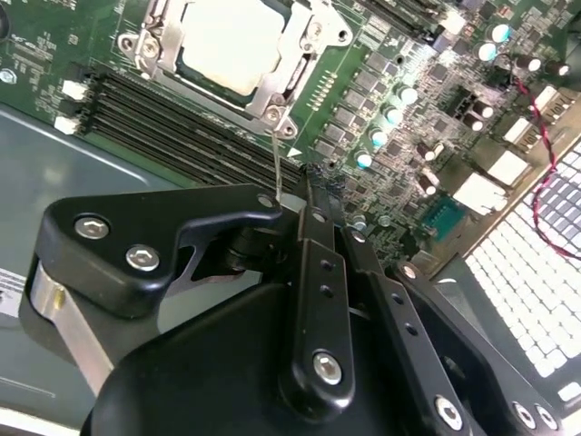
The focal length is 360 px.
Work out how far point [410, 15] is from the camera's viewpoint. (Unit: m) 0.171
Of the thin locking lever located at [278, 167] and point [270, 256], which is a longer way from the camera? thin locking lever located at [278, 167]
How far does the cpu cover located at [293, 73] lie from the point of view of this shot, in m? 0.183
